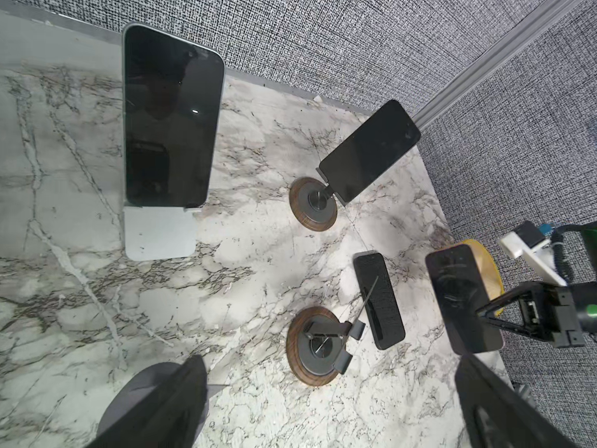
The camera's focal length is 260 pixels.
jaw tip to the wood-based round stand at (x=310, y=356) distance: 26.5 centimeters.
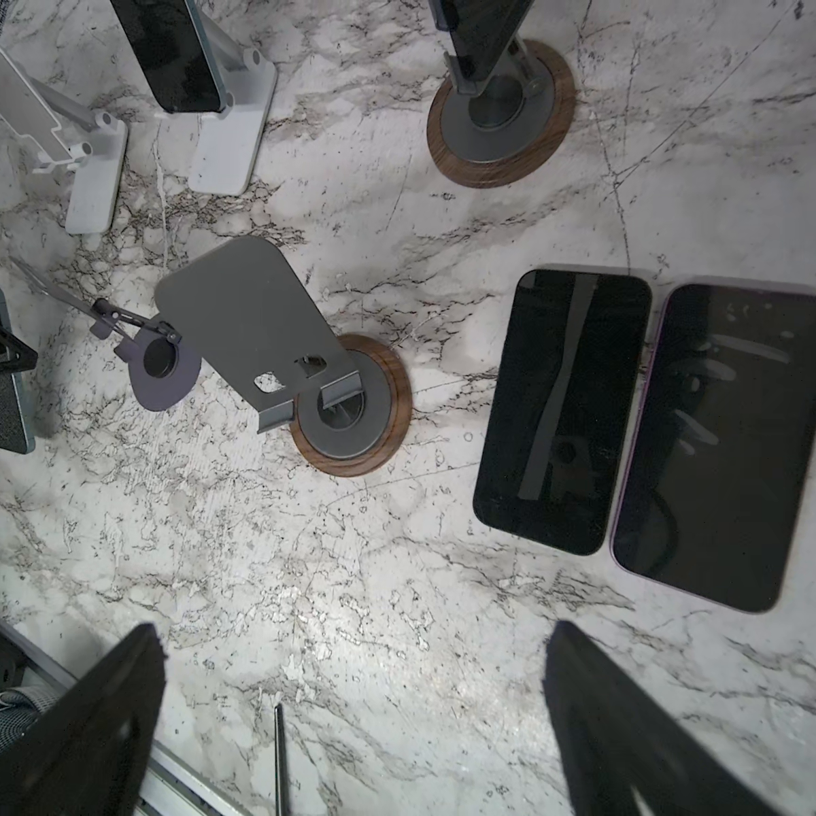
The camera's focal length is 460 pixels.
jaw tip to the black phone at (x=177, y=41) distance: 38.6 centimeters.
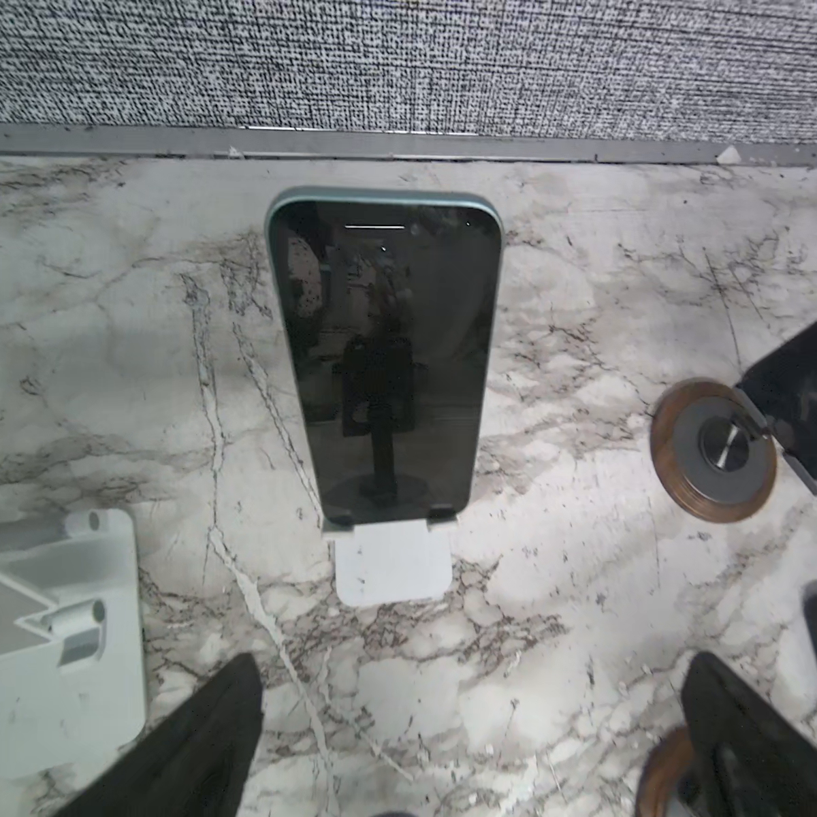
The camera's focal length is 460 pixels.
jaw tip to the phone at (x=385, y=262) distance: 10.6 centimeters.
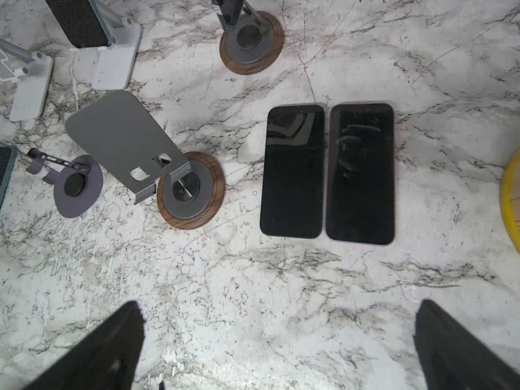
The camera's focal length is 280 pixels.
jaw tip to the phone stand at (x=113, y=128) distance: 23.7 centimeters.
